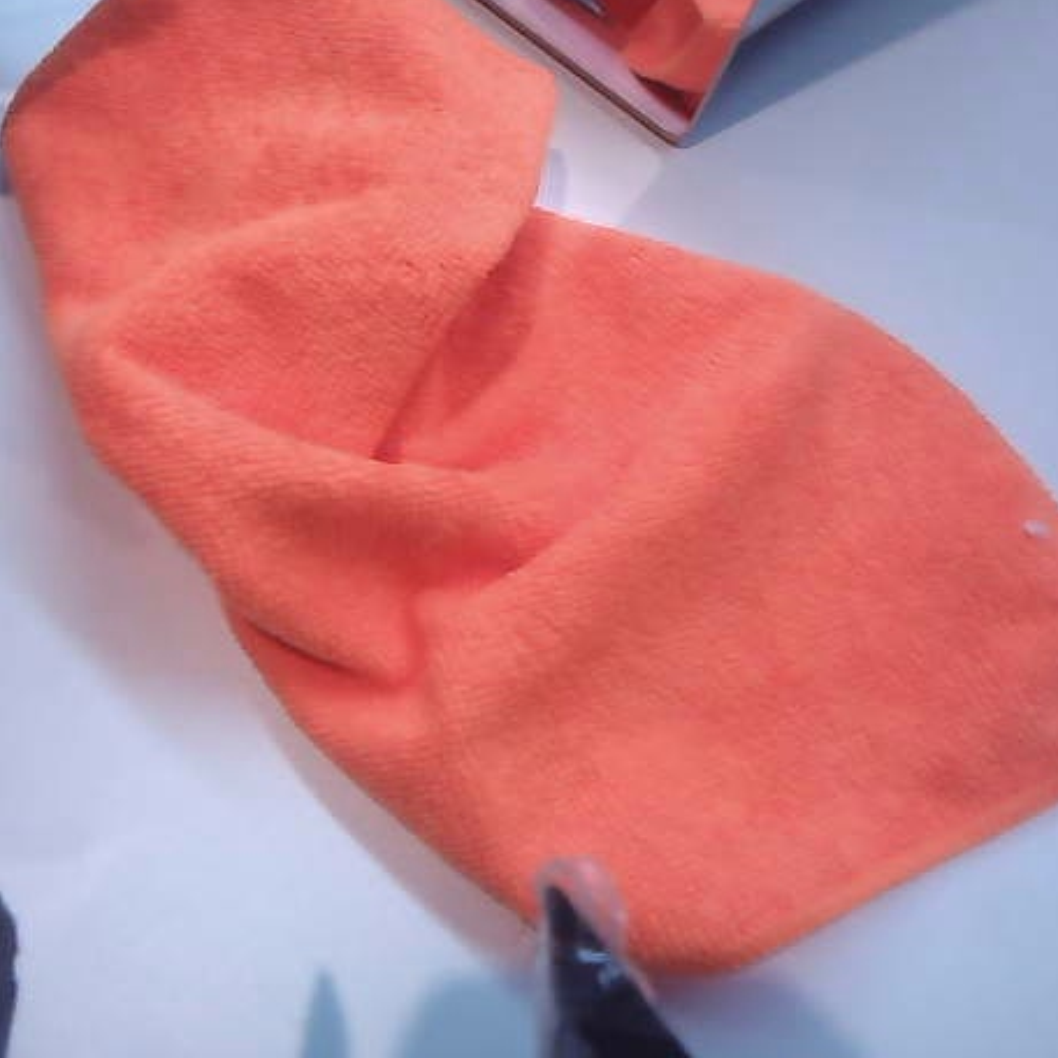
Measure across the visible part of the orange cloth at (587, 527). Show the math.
Real span ≈ 27.6 cm
Opposite edges: (42, 62), (962, 846)
Span in the image = √((962 - 42)² + (846 - 62)²) = 1209 px
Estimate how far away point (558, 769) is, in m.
0.202
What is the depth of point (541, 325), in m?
0.252
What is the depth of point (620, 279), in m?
0.254
